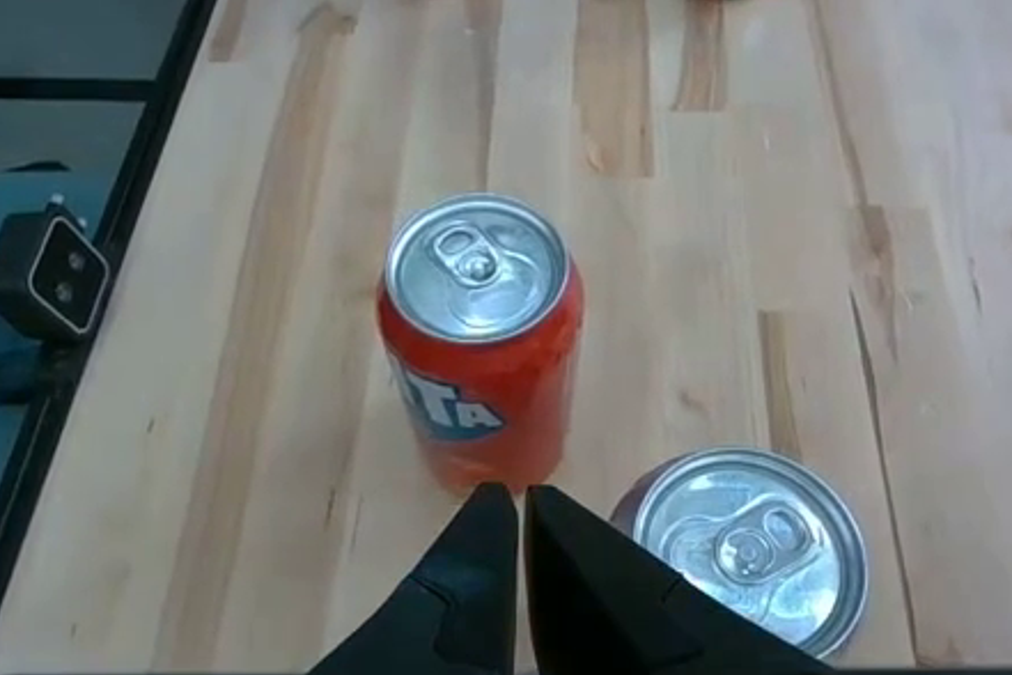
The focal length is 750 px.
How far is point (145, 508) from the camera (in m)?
0.33
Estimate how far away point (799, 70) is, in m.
0.41
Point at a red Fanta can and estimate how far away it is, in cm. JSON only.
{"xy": [478, 285], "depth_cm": 21.8}
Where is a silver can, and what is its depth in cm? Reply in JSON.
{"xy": [728, 513], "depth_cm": 18.1}
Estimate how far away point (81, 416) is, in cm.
34.7
